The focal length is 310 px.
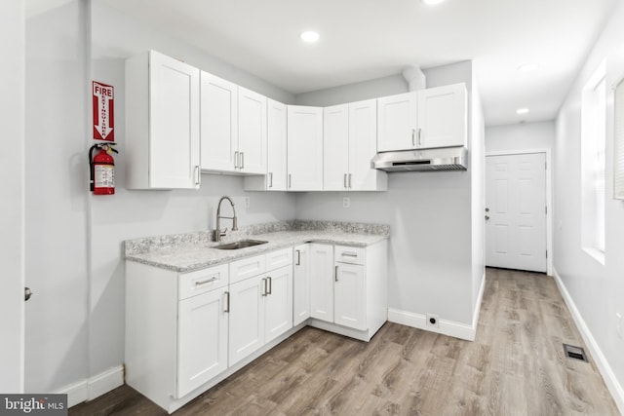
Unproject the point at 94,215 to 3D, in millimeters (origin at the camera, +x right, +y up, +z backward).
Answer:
(-1465, -52, -2115)

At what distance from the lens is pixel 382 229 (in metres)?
3.48

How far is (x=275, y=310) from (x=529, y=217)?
5.02 metres

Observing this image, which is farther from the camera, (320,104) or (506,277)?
(506,277)

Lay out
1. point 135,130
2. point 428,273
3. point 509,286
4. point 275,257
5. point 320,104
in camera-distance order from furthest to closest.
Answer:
point 509,286 > point 320,104 > point 428,273 > point 275,257 > point 135,130

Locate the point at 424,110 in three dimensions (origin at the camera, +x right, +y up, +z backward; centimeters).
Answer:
(105, 91, -293)

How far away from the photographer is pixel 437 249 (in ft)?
10.5

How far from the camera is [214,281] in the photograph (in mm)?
2186

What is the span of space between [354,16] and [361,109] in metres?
1.05

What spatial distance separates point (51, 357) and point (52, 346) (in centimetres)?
6

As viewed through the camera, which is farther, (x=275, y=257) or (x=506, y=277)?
(x=506, y=277)

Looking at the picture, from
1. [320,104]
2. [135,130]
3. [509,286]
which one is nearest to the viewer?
[135,130]

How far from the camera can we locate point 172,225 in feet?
8.55

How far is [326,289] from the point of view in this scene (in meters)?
3.14

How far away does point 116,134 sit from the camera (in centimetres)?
224

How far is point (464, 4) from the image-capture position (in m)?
2.15

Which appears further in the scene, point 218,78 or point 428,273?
point 428,273

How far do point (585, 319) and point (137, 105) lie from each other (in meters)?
4.33

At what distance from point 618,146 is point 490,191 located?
3.92 metres

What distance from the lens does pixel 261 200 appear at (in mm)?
3561

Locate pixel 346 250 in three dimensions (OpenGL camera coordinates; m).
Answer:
(0.33, -0.41, -3.03)

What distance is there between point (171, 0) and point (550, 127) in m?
6.02

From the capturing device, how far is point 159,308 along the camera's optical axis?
6.74 feet
